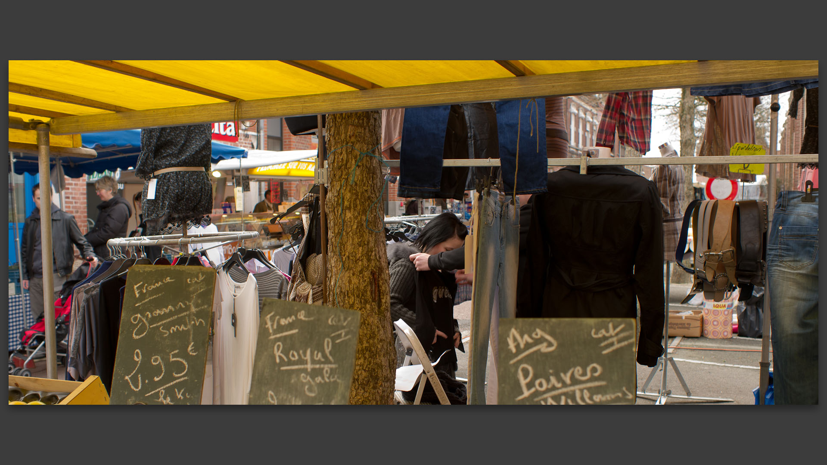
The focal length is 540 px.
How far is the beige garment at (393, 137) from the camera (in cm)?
317.6
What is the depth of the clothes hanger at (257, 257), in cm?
343.6
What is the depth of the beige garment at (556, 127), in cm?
288.3
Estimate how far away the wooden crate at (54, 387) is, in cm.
211.7
